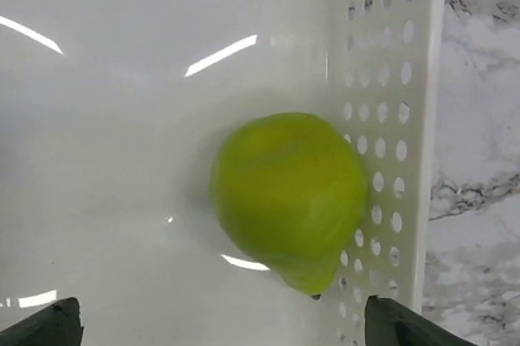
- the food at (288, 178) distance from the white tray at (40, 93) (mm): 123
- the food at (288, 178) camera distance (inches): 7.7
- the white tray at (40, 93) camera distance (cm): 22.5
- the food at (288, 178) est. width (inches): 2.7
